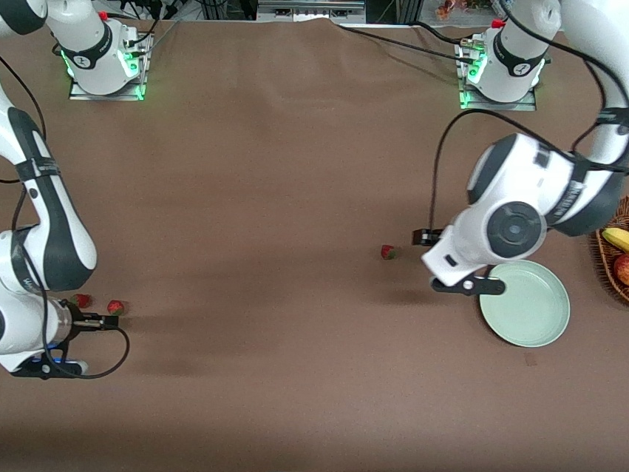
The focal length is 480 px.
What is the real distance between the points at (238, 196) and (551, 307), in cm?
75.9
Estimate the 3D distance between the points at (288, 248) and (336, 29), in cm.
62.3
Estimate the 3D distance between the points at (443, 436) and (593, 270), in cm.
52.5
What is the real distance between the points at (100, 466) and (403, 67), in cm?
119.7
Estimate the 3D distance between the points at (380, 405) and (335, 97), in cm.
77.0
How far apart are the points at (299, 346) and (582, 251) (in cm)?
69.4
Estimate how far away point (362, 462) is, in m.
0.976
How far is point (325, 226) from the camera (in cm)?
114.0
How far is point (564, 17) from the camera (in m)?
0.604
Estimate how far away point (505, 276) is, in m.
1.093
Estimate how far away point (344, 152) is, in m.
1.205
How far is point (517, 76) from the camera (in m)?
1.165
